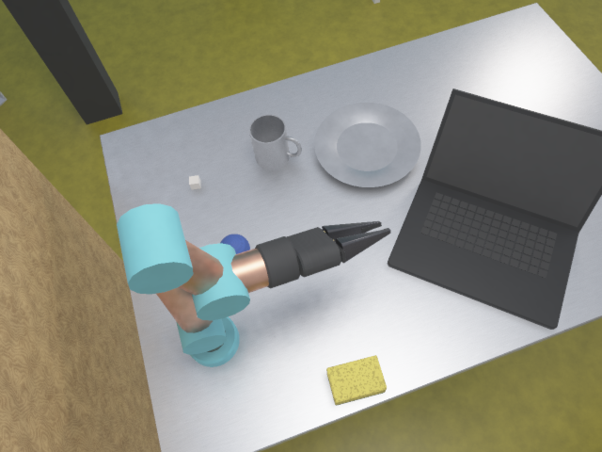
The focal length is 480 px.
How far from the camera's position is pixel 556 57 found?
50.37 inches

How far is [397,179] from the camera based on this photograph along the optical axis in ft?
3.635

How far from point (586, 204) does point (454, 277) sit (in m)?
0.308

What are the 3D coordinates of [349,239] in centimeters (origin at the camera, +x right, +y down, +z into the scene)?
(7.3, 2.1, 73.3)

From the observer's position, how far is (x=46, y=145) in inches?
94.92

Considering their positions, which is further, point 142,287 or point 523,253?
point 523,253

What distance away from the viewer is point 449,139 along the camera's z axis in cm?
104.3

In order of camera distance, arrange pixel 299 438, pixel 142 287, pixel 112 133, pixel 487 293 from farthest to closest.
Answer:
1. pixel 299 438
2. pixel 112 133
3. pixel 487 293
4. pixel 142 287

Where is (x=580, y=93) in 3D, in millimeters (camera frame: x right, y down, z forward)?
(703, -332, 1218)

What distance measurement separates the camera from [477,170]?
41.35 inches

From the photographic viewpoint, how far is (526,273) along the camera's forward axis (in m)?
0.989

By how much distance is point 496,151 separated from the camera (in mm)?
1015

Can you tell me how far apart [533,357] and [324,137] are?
4.041 feet

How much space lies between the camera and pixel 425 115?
1.213 m

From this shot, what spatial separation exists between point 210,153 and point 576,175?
811mm

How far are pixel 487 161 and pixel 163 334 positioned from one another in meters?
0.767

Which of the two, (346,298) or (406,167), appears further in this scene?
(406,167)

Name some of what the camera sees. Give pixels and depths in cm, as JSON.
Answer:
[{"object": "plate", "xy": [367, 144], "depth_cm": 117.6}, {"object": "mug", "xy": [273, 151], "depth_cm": 109.7}, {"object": "sponge", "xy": [356, 379], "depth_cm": 88.3}, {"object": "laptop", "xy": [502, 206], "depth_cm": 106.5}]
